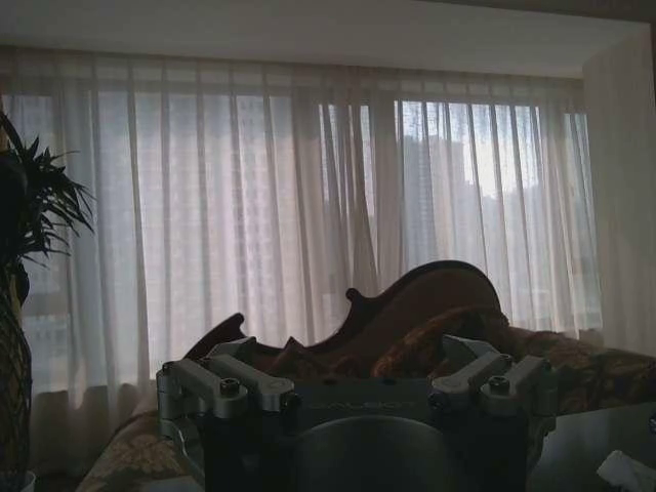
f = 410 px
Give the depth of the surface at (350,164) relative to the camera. 262.2 cm
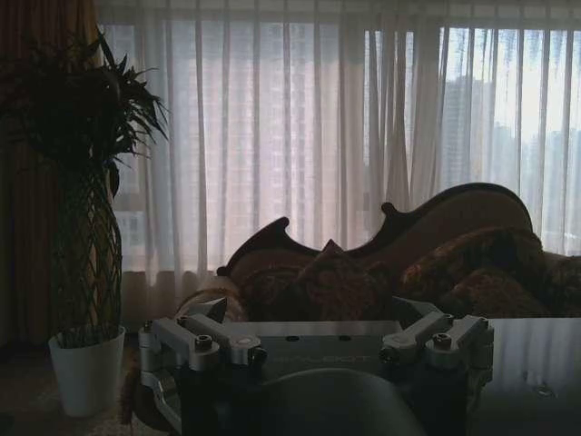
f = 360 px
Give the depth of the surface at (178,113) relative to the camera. 237.9 cm
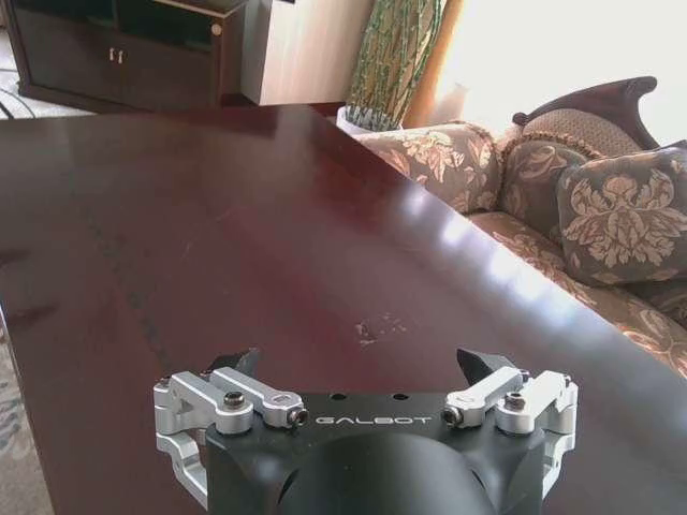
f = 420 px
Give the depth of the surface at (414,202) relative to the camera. 51.8 cm
